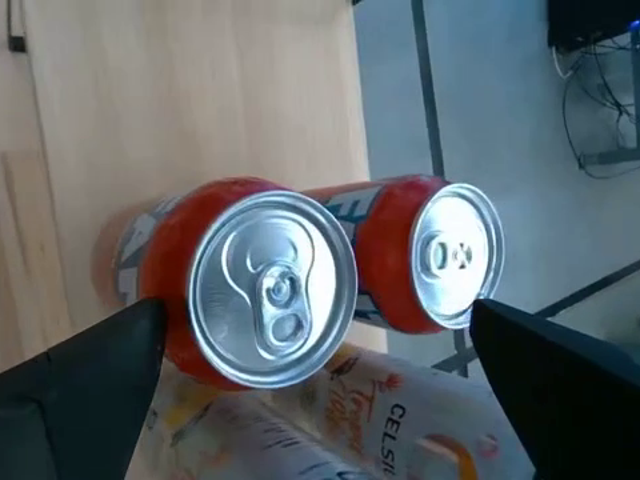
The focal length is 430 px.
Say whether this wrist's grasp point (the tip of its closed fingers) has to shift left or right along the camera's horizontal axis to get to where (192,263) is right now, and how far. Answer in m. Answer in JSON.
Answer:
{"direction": "left", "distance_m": 0.034}

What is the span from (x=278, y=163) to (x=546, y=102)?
8.478 feet

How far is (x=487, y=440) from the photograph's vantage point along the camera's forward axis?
0.151m

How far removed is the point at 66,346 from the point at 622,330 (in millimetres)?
3635

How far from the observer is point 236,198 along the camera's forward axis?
11.3 centimetres

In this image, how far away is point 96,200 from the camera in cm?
19.9

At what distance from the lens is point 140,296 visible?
0.381 ft

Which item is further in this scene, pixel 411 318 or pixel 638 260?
pixel 638 260

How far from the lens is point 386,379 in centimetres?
19.8

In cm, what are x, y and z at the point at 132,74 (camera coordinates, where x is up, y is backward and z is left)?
(8.3, -20.9, 9.4)

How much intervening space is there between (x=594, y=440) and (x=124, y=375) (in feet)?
0.275

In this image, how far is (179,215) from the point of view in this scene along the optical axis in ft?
0.382

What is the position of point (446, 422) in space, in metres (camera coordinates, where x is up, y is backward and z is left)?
(-0.068, -0.165, -0.047)

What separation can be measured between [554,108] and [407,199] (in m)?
2.713

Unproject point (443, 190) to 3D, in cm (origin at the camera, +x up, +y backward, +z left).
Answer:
(1.8, -16.1, -4.5)

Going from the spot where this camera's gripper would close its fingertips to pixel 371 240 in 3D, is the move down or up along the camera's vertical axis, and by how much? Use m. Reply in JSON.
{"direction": "up", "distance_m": 0.018}

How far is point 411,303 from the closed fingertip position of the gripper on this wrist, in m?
0.055

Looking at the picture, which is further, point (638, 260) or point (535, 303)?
point (638, 260)

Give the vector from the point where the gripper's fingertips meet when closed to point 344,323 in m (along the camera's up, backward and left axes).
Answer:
(-0.007, -0.022, -0.005)

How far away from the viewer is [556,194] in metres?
2.476

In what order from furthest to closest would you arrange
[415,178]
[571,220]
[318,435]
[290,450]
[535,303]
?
[571,220]
[535,303]
[318,435]
[415,178]
[290,450]

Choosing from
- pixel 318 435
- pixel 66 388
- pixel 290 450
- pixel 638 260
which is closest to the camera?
pixel 66 388

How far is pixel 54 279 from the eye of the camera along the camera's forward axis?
31.2 centimetres

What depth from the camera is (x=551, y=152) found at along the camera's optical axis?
2.444m

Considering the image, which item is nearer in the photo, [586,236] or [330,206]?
[330,206]

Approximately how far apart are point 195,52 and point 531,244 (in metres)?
2.414
